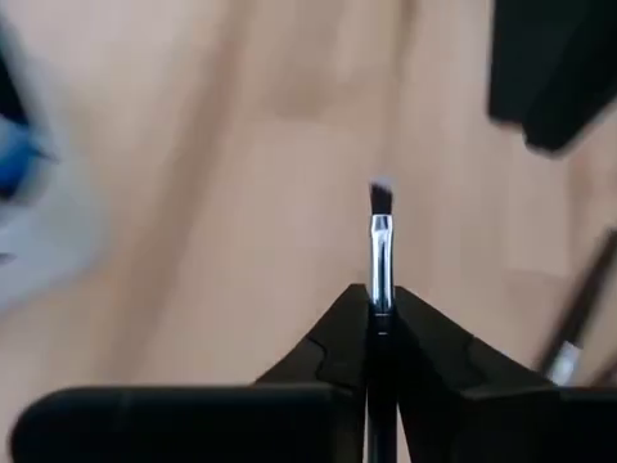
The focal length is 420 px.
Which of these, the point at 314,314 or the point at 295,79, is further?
the point at 295,79

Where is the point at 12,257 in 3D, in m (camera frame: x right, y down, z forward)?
(-0.150, 0.013, 0.222)

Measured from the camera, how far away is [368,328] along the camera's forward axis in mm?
88

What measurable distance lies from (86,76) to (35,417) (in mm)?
349

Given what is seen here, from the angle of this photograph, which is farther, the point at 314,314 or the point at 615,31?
the point at 314,314

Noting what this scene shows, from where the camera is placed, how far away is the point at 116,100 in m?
0.316

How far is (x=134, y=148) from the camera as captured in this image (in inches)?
11.83

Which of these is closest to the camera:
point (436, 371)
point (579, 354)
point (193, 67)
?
point (436, 371)

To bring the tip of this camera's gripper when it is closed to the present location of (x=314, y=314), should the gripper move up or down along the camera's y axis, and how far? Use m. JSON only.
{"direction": "down", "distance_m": 0.030}

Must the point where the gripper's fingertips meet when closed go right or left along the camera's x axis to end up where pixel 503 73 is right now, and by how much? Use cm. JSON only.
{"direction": "right", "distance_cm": 3.0}

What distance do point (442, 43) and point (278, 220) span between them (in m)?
0.199

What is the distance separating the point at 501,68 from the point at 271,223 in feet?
0.630

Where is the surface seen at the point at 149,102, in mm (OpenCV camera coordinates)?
(-116, -95, 315)

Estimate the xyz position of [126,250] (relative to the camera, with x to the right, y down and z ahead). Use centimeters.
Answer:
(-11.5, 1.2, 27.2)

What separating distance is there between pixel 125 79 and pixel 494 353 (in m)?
0.336

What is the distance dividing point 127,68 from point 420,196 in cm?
24.1

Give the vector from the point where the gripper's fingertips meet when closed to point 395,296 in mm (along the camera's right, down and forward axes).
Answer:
(2, -5, -12)

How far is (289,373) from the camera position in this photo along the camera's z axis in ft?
0.207

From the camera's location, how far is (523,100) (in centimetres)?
9.7

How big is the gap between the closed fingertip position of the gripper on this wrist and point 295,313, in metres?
0.150

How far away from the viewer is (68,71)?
0.328 metres

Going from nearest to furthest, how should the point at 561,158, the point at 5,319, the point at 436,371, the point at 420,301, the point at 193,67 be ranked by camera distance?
the point at 436,371 → the point at 420,301 → the point at 5,319 → the point at 561,158 → the point at 193,67

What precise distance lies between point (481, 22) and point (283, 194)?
0.735 feet

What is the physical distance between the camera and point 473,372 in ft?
0.197

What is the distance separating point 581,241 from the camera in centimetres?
26.1

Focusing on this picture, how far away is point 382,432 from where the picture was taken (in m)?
0.082

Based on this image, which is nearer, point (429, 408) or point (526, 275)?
point (429, 408)
